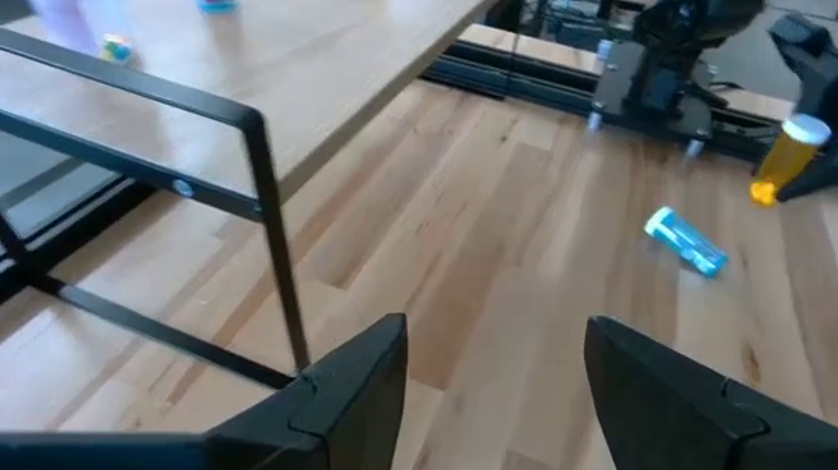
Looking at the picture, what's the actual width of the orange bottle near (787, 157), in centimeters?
About 2.3 cm.
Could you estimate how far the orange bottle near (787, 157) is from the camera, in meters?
About 0.307 m.
